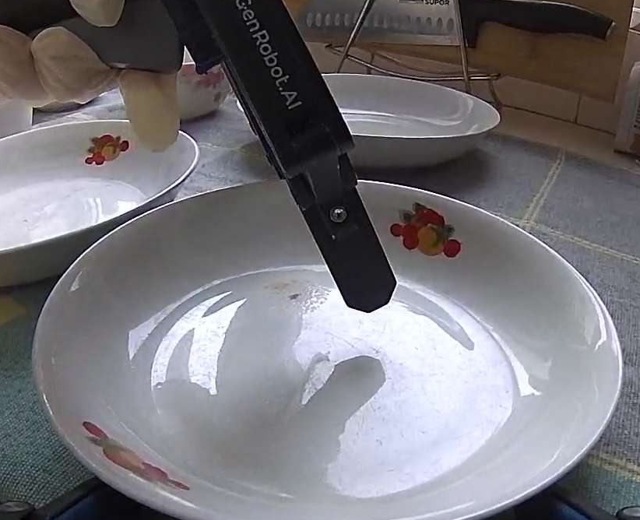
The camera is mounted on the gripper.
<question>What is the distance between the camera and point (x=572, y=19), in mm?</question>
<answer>407 mm.</answer>
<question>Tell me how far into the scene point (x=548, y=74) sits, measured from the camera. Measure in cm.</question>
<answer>43.9 cm.</answer>
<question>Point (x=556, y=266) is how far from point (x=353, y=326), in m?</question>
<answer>0.078 m.</answer>
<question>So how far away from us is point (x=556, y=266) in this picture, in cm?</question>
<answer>20.0 cm.</answer>
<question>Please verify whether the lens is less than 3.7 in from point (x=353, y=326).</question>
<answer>No.</answer>
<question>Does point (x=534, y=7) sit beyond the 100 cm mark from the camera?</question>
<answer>No.</answer>
